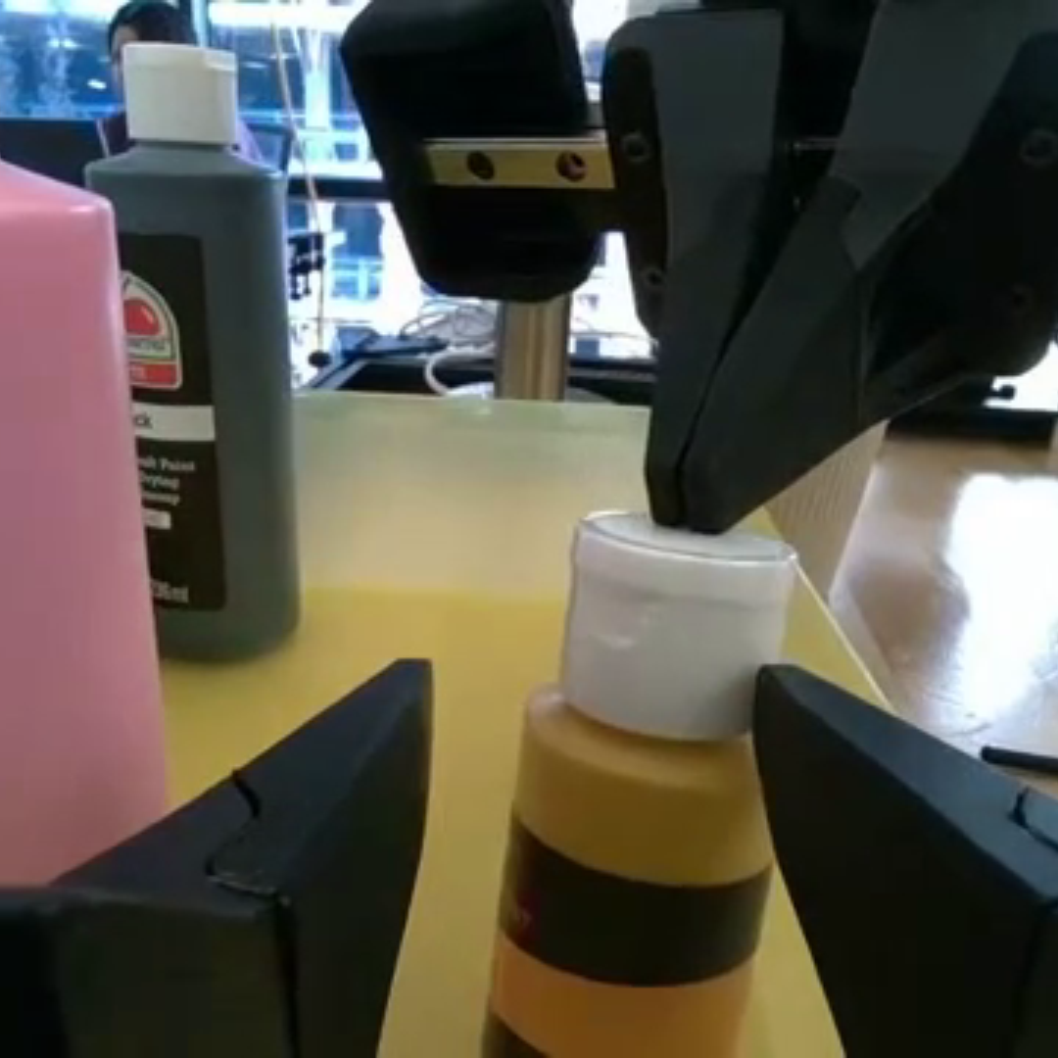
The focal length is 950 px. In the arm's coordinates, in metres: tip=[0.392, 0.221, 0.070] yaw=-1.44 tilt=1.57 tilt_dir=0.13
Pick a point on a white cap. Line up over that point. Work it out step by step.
White cap: at (680, 592)
Going straight down, the gripper lands at: (590, 704)
Gap right in the image ≈ 0.008 m
Gap up in the image ≈ -0.001 m
Image right, in the arm's axes = (cos(yaw), sin(yaw)) = (cos(-1.44), sin(-1.44)) = (0.130, -0.991)
Image up, in the arm's axes = (-sin(yaw), cos(yaw)) = (0.991, 0.130)
Move = gap right × image right + gap up × image up = 0.008 × (0.130, -0.991) + (-0.001) × (0.991, 0.130) = (0.000, -0.008) m
Target = tip + move = (0.392, 0.221) + (0.000, -0.008) = (0.392, 0.213) m
Length of the move = √(0.000² + (-0.008)²) = 0.008 m
Lined up before the move (within 0.02 m)? 0.008 < 0.02, so yes
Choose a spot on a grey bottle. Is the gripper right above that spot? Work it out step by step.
Grey bottle: at (195, 201)
Going straight down, the gripper lands at: (590, 704)
Gap right in the image ≈ -0.087 m
Gap up in the image ≈ 0.150 m
Image right, in the arm's axes = (cos(yaw), sin(yaw)) = (cos(-1.44), sin(-1.44)) = (0.130, -0.991)
Image up, in the arm's axes = (-sin(yaw), cos(yaw)) = (0.991, 0.130)
Move = gap right × image right + gap up × image up = -0.087 × (0.130, -0.991) + 0.150 × (0.991, 0.130) = (0.137, 0.106) m
Target = tip + move = (0.392, 0.221) + (0.137, 0.106) = (0.529, 0.327) m
Length of the move = √(0.137² + 0.106²) = 0.173 m
Lined up (within 0.02 m)? 0.173 ≥ 0.02, so no
